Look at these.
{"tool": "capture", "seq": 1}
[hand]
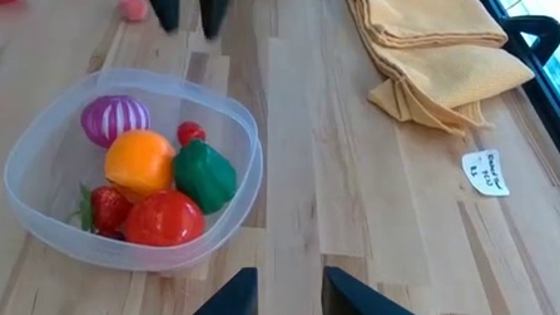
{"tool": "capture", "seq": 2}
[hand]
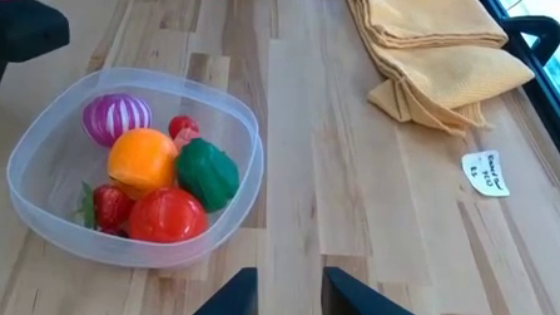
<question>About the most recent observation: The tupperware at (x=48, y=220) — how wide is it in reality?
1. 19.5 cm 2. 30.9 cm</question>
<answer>1</answer>
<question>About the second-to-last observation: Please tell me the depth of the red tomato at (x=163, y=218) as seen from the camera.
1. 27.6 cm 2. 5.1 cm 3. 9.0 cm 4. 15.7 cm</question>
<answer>1</answer>
